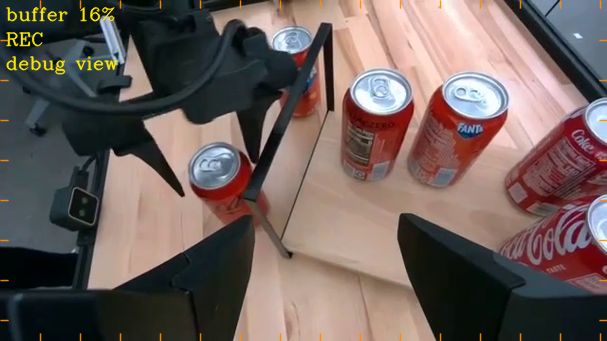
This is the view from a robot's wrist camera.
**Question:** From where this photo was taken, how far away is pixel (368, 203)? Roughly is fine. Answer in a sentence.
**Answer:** Pixel (368, 203) lies at roughly 36 cm from the camera.

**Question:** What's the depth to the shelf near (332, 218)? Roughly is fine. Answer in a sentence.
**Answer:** From the lens, the shelf near (332, 218) is about 35 cm away.

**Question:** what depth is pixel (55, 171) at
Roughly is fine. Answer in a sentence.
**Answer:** The range from the camera to pixel (55, 171) is 146 cm.

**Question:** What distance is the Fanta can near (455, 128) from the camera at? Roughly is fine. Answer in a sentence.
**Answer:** The range from the camera to the Fanta can near (455, 128) is 27 cm.

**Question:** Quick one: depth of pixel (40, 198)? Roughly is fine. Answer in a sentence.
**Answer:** Pixel (40, 198) appears at a camera distance of 140 cm.

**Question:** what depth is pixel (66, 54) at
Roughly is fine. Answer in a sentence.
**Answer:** Pixel (66, 54) lies at roughly 162 cm from the camera.

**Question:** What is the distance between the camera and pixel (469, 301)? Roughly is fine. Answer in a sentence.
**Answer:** Measured from the camera, pixel (469, 301) is 7 cm away.

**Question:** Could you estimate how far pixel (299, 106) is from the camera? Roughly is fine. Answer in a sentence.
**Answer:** In this image, the depth of pixel (299, 106) is roughly 45 cm.

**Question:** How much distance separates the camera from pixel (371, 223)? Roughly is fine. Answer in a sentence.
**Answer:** Pixel (371, 223) is at a depth of 34 cm.

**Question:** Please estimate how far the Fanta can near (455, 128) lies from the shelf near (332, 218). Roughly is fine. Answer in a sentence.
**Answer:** The Euclidean distance from the Fanta can near (455, 128) to the shelf near (332, 218) measures 16 cm.

